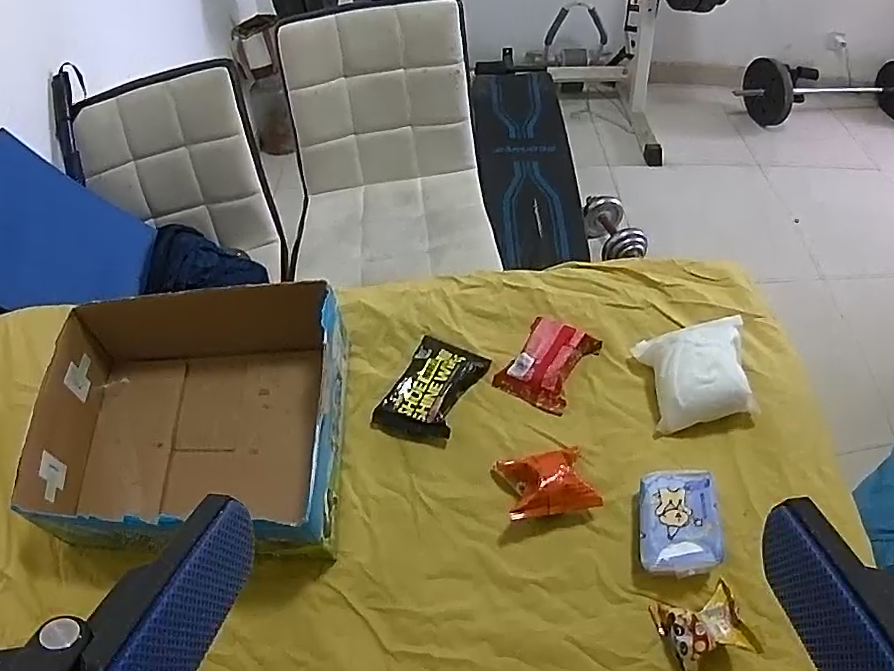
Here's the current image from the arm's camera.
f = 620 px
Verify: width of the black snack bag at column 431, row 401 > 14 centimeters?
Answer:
no
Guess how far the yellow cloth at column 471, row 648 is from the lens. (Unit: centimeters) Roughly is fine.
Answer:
roughly 49 centimeters
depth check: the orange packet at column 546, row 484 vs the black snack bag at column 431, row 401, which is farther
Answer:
the black snack bag
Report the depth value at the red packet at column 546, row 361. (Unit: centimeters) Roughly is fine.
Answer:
roughly 66 centimeters
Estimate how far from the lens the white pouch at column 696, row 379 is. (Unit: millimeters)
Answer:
roughly 610 millimeters
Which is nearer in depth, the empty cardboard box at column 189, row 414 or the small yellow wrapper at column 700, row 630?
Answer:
the small yellow wrapper
